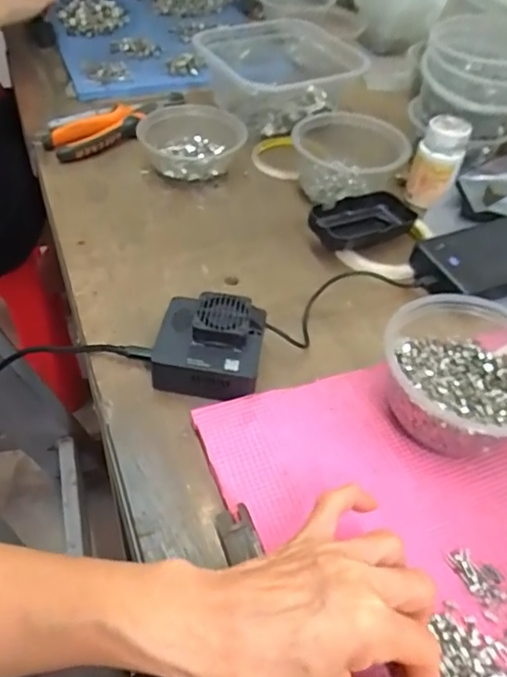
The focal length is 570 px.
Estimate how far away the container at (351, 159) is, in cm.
60.3
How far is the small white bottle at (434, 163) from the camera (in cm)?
58.2
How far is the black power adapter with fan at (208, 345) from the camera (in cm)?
43.3
